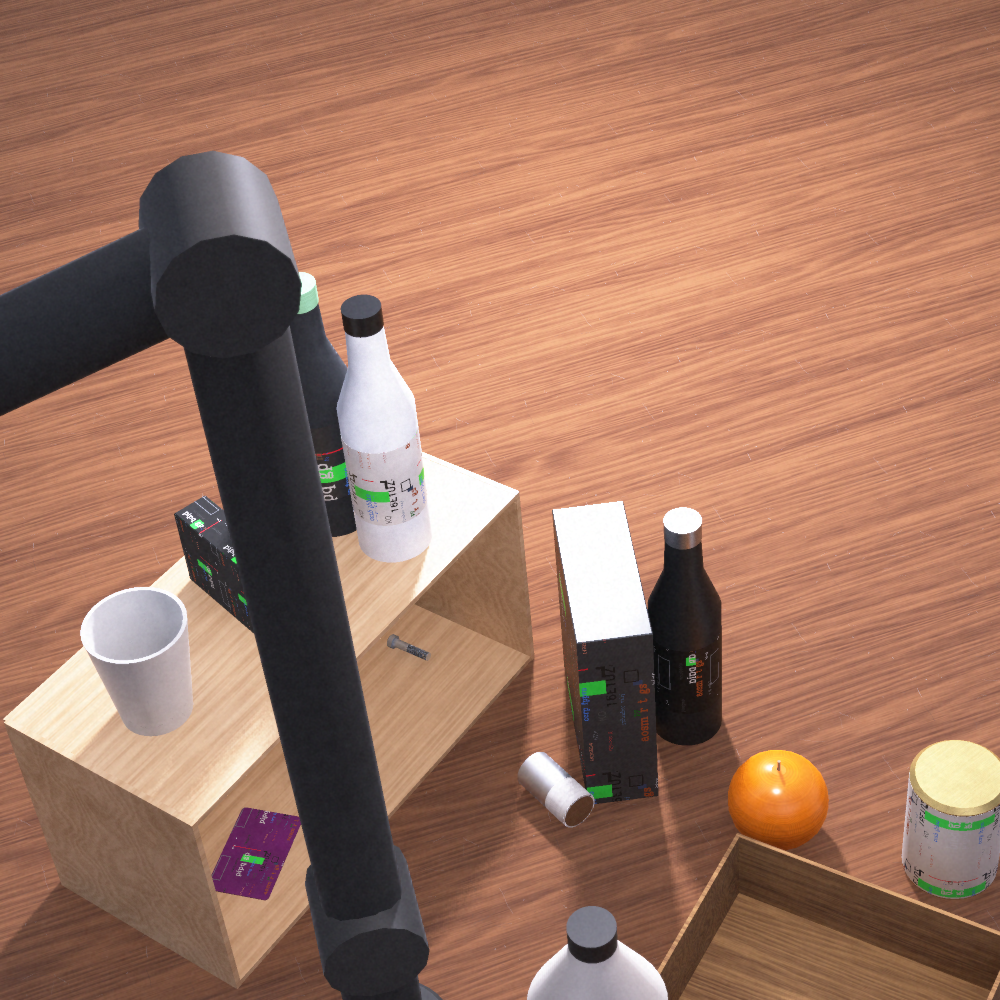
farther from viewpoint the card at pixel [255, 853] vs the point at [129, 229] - The point at [129, 229]
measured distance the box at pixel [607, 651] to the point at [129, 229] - 1.0 m
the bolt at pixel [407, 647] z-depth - 1.8 m
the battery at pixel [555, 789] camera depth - 1.6 m
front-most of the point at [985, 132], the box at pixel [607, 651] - The box at pixel [607, 651]
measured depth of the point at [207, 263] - 1.0 m
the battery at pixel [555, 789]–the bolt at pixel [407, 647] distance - 0.2 m
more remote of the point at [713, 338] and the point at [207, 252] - The point at [713, 338]
